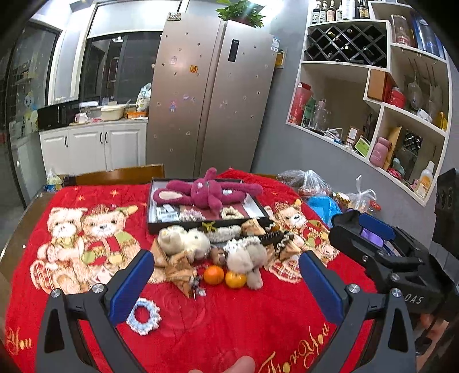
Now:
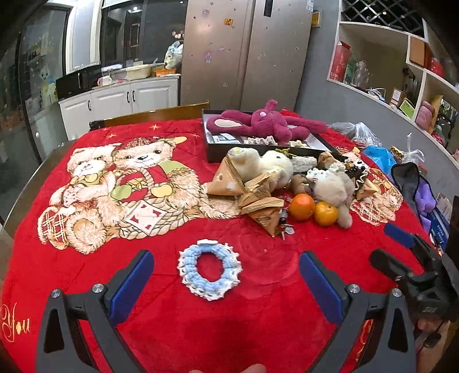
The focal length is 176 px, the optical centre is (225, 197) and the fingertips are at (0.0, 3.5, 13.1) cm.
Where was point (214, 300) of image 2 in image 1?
[143, 335]
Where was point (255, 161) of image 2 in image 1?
[177, 241]
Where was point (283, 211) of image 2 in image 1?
[195, 280]
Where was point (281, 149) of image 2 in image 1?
[207, 223]
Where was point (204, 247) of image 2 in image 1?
[139, 303]
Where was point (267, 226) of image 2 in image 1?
[182, 290]
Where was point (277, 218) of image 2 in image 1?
[189, 286]
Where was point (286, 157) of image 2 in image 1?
[204, 235]
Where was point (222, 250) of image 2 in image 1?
[149, 305]
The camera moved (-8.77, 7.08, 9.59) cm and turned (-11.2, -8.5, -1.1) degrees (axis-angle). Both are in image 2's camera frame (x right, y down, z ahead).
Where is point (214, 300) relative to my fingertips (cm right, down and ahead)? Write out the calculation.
In image 1: (143, 335)
Lens distortion: too large to triangulate
Estimated depth ≈ 15.3 cm
Right of the camera ≈ -1.1 cm
Down from the camera ≈ 10.1 cm
From the fingertips = (right, down, depth) − fingertips = (-1.1, 10.1, 15.3) − (0.0, 3.5, 13.1) = (-1.1, 6.6, 2.2) cm
Between the fingers? no
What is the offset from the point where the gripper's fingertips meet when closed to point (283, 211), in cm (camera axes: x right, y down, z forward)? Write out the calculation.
In image 1: (195, 280)
Lens distortion: too large to triangulate
Estimated depth ≈ 22.3 cm
Right of the camera ≈ 7.6 cm
Down from the camera ≈ 1.8 cm
From the fingertips = (right, down, depth) − fingertips = (7.6, 1.8, 22.3) − (0.0, 3.5, 13.1) = (7.6, -1.7, 9.2) cm
Between the fingers? no
